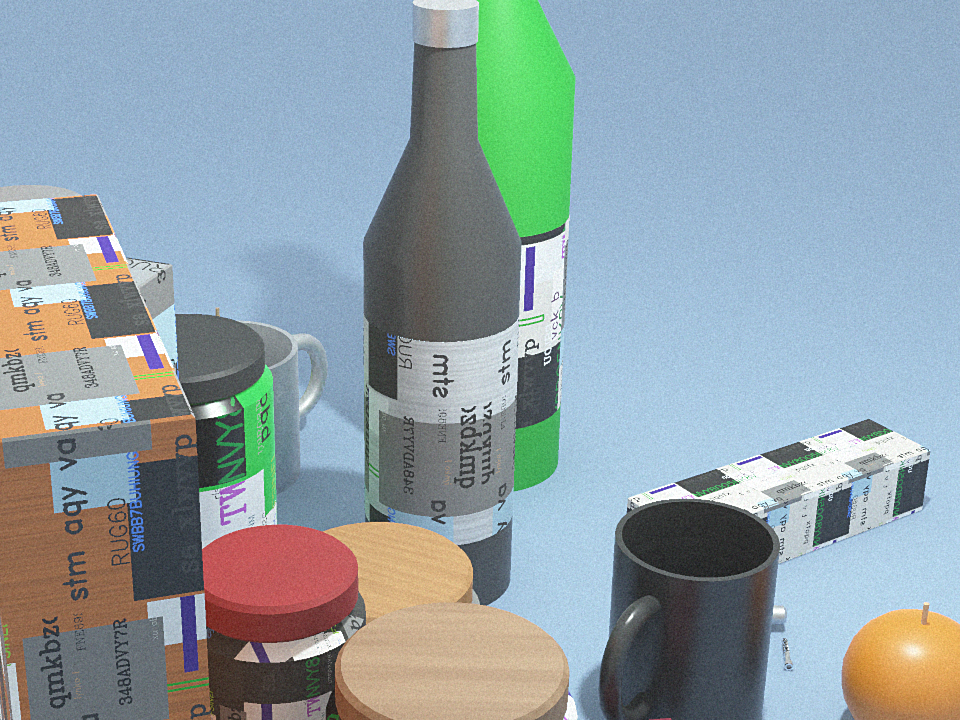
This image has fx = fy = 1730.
**Question:** distance the bottle seen at (443,316) and the jar seen at (277,620)
**Answer:** About 9.5 inches, straight-line.

**Question:** Nearer to camera: the mug seen at (689,618), or pixel (384,644)?
**Answer:** Should be pixel (384,644).

**Question:** Tell me the distance from the viewpoint to the bottle seen at (443,316).
**Answer:** 31.7 inches from the camera.

**Question:** Determine the distance from pixel (422,477) to the mug seen at (689,618).
**Answer:** approx 6.4 inches

**Question:** Range to pixel (631,240)?
**Answer:** Close to 54.2 inches.

